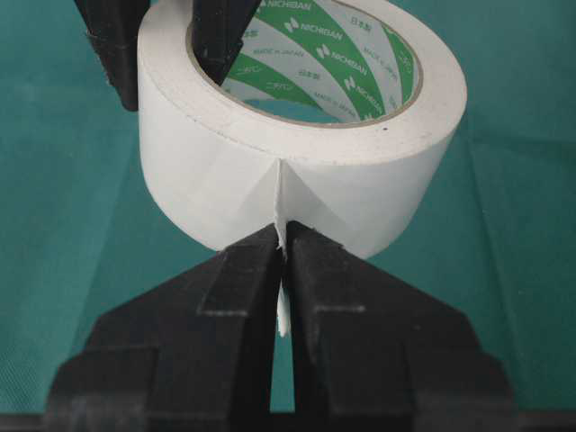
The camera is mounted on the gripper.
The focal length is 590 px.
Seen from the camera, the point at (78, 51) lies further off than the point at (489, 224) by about 11.2 cm.
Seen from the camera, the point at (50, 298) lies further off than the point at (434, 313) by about 27.6 cm.
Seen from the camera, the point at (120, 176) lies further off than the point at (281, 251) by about 29.7 cm.
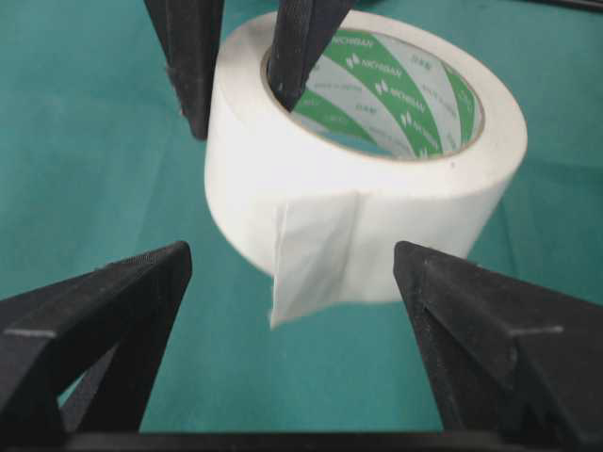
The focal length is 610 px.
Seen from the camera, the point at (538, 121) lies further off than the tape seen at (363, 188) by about 43.5 cm.
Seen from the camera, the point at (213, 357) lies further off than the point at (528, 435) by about 28.5 cm.
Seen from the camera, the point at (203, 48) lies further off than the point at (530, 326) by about 4.9 cm.
